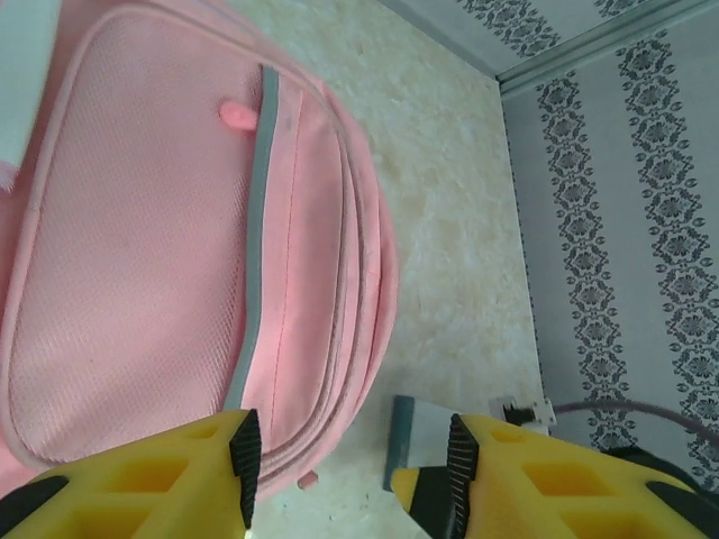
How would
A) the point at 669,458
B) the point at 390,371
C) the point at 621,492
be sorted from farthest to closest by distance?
the point at 669,458, the point at 390,371, the point at 621,492

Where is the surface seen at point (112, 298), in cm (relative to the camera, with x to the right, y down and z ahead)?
(-10.9, 1.1, 20.1)

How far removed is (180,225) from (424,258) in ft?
1.15

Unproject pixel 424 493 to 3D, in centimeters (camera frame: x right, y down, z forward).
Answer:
(5.6, 17.2, 34.4)

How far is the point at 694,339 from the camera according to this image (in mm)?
639

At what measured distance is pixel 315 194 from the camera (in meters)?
0.28

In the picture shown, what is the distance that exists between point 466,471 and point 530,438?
0.045 ft

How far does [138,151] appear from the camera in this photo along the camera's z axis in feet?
0.72

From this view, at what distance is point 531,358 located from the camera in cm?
70.8

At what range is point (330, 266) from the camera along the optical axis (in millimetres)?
281

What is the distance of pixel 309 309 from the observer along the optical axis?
0.27 meters

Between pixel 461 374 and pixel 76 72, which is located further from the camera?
pixel 461 374

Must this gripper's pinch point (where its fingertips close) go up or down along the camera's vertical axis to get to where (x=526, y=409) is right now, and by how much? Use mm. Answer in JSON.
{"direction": "down", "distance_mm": 81}

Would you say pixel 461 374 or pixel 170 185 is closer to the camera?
pixel 170 185

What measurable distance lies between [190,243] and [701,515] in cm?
22.5

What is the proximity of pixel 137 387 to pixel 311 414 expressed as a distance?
0.306 feet

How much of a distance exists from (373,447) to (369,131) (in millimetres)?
333

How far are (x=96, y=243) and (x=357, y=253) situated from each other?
0.498 feet

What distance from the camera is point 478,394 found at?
574 mm

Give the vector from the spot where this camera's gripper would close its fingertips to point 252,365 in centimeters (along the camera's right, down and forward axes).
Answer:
(-5.3, 1.4, 13.9)

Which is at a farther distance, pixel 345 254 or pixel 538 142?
pixel 538 142

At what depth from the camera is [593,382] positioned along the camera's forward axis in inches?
28.79

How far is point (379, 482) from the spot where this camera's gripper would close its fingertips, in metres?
0.37

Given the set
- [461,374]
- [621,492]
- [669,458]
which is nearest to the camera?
[621,492]

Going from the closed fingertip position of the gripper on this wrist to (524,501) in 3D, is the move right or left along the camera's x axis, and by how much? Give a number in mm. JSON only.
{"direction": "right", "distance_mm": 22}

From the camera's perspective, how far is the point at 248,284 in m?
0.24

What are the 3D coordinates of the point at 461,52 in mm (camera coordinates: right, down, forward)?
(173, -351, 697)
